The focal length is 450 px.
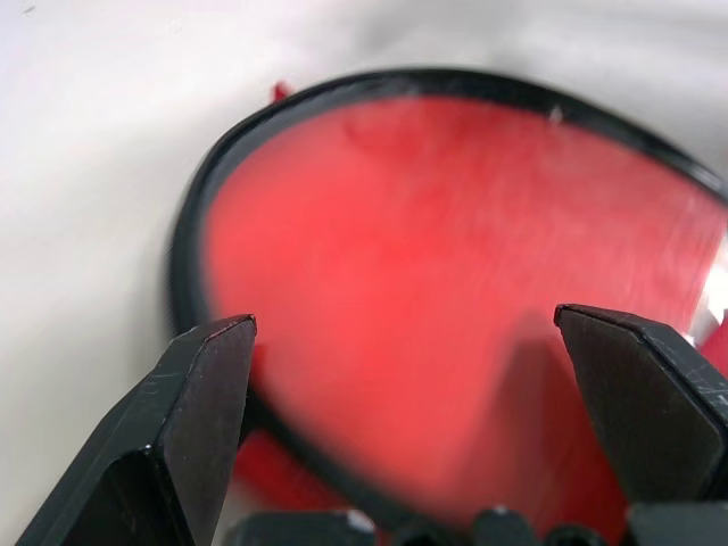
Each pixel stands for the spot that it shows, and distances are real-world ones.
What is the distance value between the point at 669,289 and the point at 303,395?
10.9cm

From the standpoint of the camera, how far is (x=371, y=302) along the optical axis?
119 millimetres

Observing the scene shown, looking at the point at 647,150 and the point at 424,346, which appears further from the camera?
the point at 647,150

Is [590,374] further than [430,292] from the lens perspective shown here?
No

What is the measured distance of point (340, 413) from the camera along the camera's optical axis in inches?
3.81

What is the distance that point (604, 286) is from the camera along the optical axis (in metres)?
0.13

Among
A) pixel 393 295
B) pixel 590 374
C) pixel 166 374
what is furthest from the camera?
pixel 393 295

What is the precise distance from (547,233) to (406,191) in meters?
0.05

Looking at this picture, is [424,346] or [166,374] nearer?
[166,374]

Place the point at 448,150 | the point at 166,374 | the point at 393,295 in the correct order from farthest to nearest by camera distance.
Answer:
the point at 448,150 > the point at 393,295 > the point at 166,374

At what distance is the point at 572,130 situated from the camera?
7.15 inches

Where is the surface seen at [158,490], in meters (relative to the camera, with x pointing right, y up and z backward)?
(-0.028, -0.029, -0.059)

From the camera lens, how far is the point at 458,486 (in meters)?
0.09

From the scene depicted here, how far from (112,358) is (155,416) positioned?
6.2 cm

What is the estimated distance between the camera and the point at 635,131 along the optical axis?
181 mm

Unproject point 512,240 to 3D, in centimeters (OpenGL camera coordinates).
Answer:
(4.5, 1.1, -13.9)

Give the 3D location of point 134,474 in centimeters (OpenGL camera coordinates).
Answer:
(-3.0, -2.5, -5.7)

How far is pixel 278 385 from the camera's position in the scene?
99 mm

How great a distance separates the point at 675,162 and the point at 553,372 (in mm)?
118

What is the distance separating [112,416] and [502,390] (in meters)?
0.08

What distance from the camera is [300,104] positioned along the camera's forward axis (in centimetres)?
16.9

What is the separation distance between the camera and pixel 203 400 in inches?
2.78
